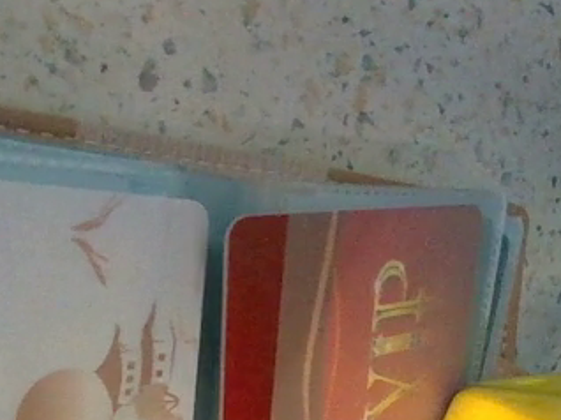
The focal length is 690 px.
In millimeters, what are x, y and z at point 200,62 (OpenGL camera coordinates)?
(-12, 22, -106)

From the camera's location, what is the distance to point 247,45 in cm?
11.1

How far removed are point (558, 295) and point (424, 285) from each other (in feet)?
0.209

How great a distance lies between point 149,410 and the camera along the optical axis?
0.091m

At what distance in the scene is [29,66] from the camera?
3.61 inches

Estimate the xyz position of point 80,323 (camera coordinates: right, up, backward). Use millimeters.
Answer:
(-25, -14, -85)

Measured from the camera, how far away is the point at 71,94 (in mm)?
95

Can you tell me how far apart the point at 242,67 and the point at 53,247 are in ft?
0.145

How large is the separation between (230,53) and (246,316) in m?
0.041

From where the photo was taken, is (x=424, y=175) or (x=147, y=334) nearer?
(x=147, y=334)

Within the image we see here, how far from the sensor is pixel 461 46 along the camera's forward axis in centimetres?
14.0

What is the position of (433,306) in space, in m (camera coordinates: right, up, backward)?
(0.027, -0.017, -0.120)

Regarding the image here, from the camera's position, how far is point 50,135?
9.3 centimetres

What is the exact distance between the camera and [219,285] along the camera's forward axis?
0.311 feet

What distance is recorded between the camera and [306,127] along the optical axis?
118mm

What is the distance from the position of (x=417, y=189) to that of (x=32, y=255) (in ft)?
0.250

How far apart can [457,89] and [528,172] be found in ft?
0.097

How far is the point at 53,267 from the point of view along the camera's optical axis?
0.083 m

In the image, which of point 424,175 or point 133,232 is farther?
point 424,175
